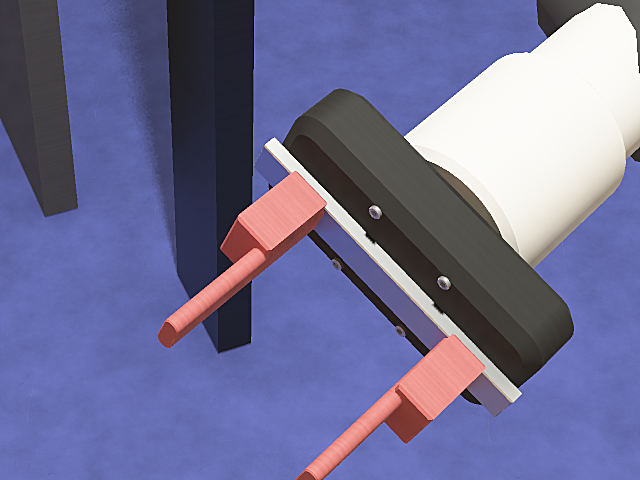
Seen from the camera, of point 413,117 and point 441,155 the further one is point 413,117.
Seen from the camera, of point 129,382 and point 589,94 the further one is point 129,382.
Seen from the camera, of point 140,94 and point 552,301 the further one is point 140,94.
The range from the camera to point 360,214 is 0.542 m.
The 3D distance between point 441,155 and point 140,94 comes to 1.494 m.
